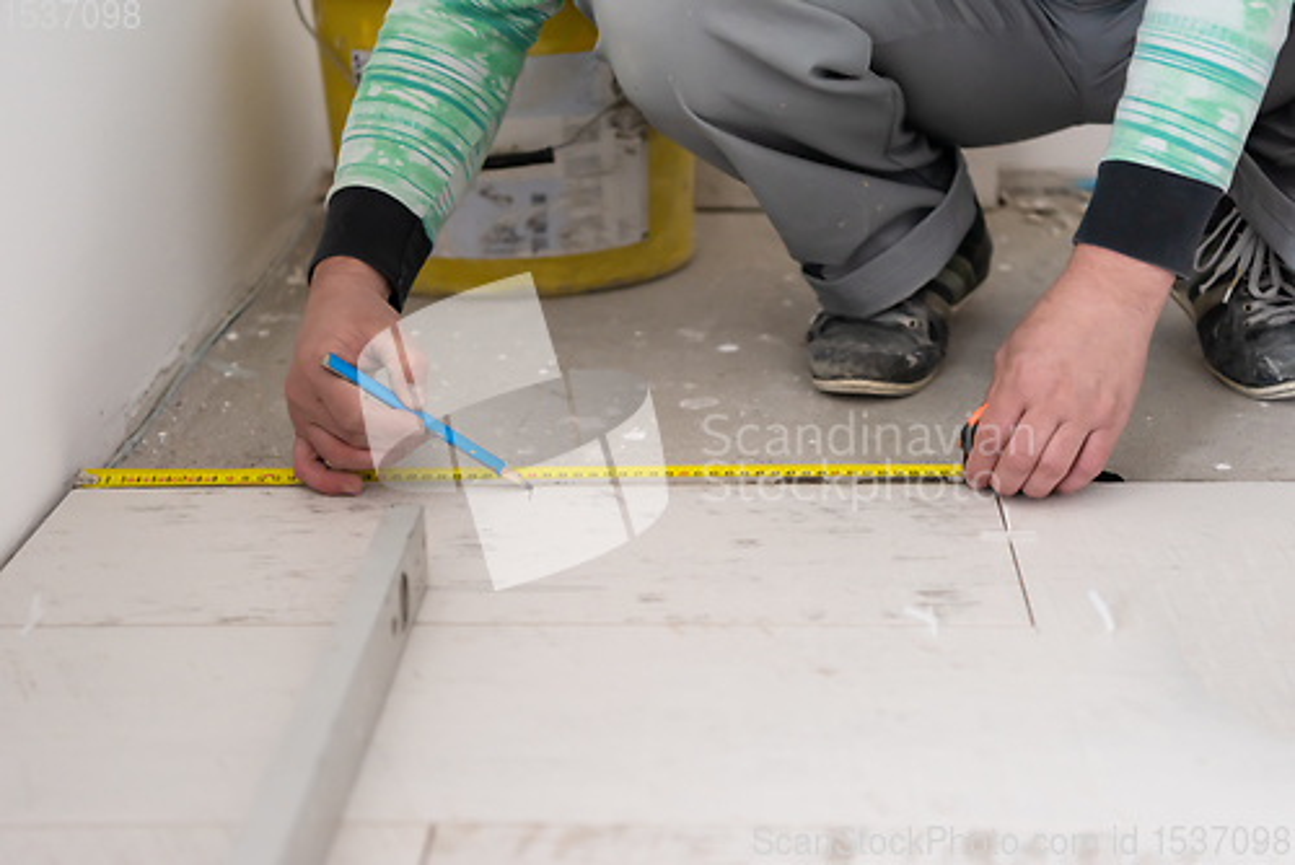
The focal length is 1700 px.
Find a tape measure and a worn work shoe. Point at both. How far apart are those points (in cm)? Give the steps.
Tape measure: at (558, 472), depth ≈ 122.8 cm
Worn work shoe: at (900, 330), depth ≈ 136.1 cm
Gap across the image ≈ 28.9 cm
Depth gap = 136.1 − 122.8 = 13.3 cm
Distance = √(gap across the image² + depth gap²) = √(28.9² + 13.3²) = 31.8 cm
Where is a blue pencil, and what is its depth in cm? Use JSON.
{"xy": [426, 420], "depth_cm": 113.6}
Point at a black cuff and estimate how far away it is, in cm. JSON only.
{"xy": [1148, 216], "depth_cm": 108.9}
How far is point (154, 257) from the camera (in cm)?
136.3
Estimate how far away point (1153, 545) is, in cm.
110.8
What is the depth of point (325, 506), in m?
1.178
